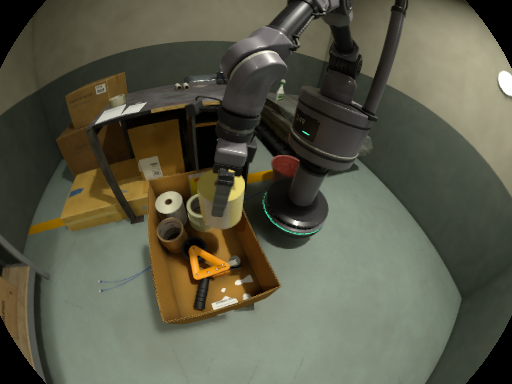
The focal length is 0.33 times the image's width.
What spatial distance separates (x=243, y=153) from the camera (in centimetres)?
25.0

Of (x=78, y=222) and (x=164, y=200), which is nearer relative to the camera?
(x=164, y=200)

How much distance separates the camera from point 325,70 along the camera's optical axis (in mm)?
2133

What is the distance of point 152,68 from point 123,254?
193.7 cm

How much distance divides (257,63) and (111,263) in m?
1.28

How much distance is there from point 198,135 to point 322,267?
1432mm

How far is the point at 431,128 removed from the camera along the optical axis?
1039mm

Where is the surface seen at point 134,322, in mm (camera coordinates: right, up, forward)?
(-670, -720, 577)

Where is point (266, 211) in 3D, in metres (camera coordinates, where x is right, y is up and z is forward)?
(0.062, -0.116, 1.012)

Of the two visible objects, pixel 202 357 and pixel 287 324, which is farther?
pixel 287 324

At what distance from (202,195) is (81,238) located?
4.518ft

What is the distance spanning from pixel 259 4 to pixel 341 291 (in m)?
3.00

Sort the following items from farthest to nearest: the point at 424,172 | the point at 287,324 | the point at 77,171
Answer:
the point at 424,172 > the point at 77,171 > the point at 287,324

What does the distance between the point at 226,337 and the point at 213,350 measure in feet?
0.34

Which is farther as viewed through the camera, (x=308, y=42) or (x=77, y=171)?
(x=308, y=42)

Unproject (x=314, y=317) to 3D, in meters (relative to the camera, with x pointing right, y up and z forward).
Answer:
(0.337, -0.724, 0.763)

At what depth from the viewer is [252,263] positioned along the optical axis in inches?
19.91

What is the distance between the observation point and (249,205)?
1293 millimetres

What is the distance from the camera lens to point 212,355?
22.13 inches

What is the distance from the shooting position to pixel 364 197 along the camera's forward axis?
1.56 metres

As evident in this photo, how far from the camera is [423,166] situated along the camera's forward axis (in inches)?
49.09

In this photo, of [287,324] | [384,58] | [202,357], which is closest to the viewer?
[384,58]

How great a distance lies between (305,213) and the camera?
95.6 centimetres
